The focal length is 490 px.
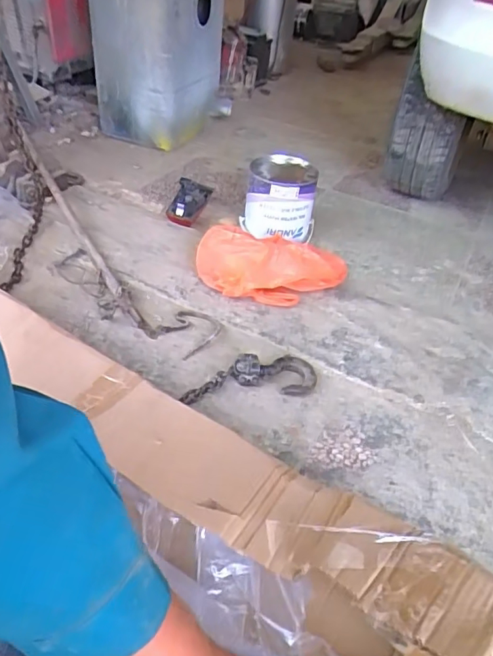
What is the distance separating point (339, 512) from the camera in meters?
0.47

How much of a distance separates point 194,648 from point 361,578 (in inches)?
5.55

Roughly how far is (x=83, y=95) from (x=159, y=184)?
86.7cm

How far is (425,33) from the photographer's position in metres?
0.93

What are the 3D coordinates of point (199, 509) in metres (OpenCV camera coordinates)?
(-0.046, 0.177, 0.483)

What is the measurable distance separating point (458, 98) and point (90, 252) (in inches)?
30.93

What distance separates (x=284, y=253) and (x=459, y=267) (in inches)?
17.17

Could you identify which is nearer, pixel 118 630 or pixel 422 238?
pixel 118 630

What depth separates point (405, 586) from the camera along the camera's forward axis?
0.40 metres

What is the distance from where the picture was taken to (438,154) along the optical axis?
3.756 ft

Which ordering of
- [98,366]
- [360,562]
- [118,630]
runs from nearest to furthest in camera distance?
[118,630], [360,562], [98,366]

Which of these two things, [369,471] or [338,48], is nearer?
[369,471]

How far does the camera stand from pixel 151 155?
4.968 feet

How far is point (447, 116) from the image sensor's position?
106.3 cm

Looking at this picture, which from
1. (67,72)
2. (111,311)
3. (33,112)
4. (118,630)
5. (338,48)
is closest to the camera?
(118,630)

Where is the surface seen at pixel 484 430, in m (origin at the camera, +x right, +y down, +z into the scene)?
(0.352, 0.152, 0.733)

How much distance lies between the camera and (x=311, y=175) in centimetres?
107.8

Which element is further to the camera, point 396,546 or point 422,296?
point 422,296

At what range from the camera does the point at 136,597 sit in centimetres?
32.4

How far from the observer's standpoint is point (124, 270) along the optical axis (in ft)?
3.19

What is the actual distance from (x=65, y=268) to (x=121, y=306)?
0.600 ft

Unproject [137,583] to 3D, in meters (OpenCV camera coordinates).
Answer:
(-0.072, 0.168, 0.326)

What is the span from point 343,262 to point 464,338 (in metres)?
0.30
